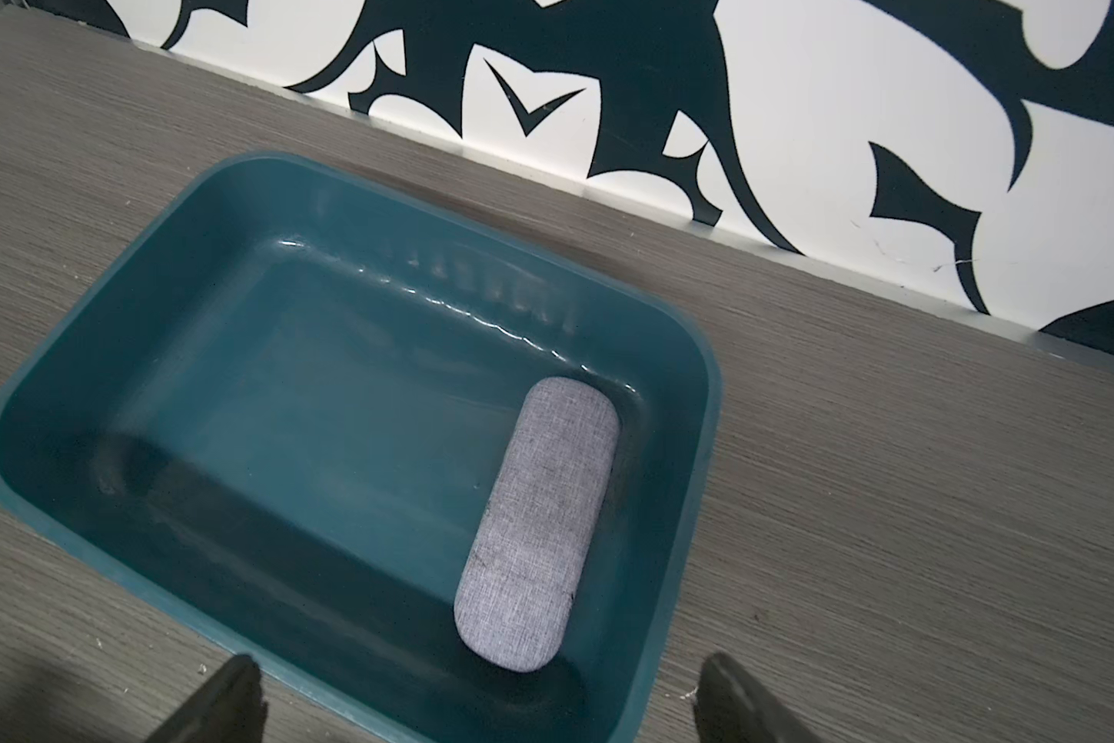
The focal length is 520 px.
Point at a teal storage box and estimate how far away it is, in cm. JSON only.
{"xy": [247, 434], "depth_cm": 33.2}
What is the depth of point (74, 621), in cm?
29.2
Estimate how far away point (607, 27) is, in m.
0.36
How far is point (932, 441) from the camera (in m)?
0.35
